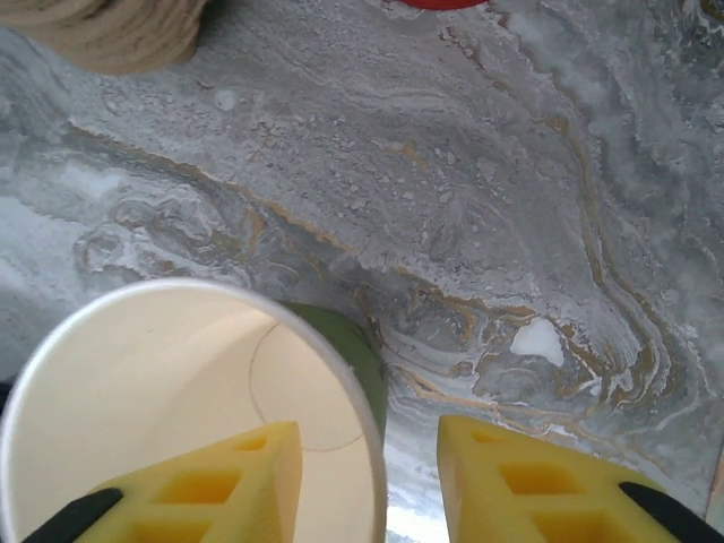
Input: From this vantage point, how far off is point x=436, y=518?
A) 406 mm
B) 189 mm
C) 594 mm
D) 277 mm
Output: B
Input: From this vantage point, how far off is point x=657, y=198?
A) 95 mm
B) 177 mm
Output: B
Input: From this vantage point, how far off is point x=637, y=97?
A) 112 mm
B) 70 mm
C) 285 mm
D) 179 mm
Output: D
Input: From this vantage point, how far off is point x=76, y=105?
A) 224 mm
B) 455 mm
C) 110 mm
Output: A
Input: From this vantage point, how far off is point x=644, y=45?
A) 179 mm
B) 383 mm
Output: A
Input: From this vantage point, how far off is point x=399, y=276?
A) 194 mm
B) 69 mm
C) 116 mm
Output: A
